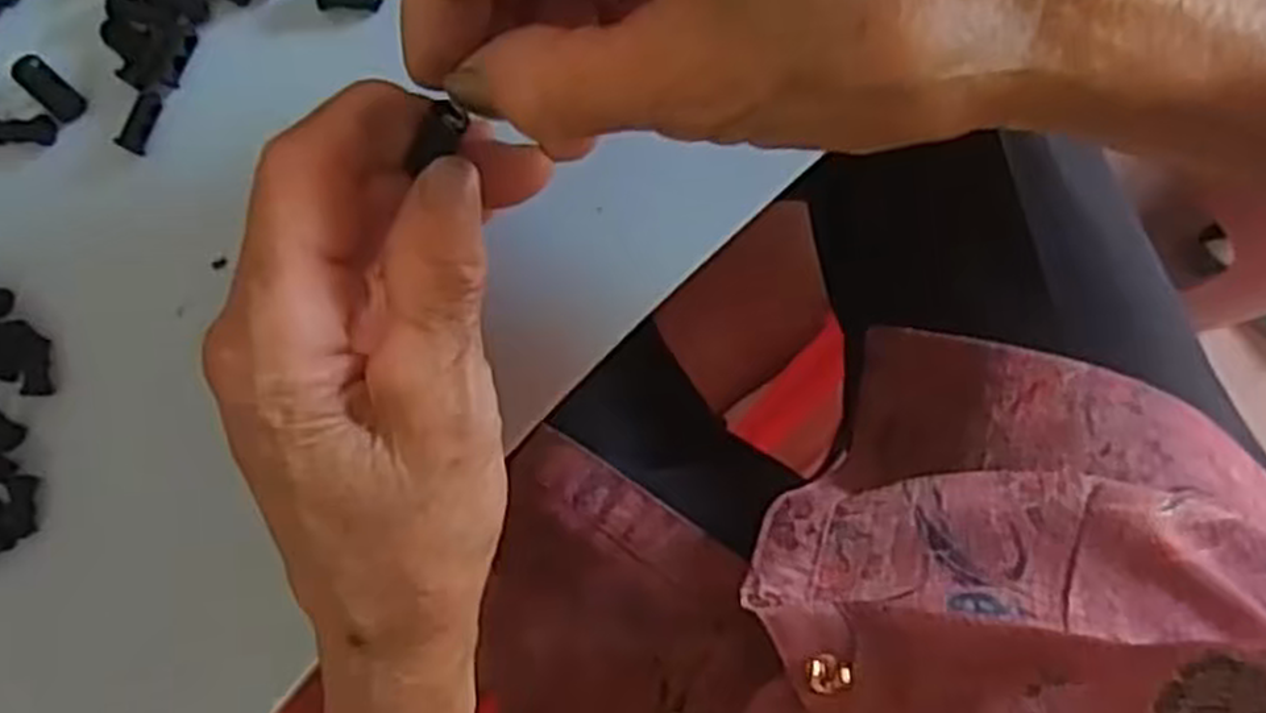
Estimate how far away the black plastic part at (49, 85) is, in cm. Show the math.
Edges: (18, 59), (79, 117)
Physical size: about 2.3 cm
Apparent size = sqrt((79 - 18)^2 + (117 - 59)^2) = 84 px
Focal length: about 1050 px
Depth = focal length * physical size / apparent size = 1050 * 2.3 / 84 = 28.8 cm
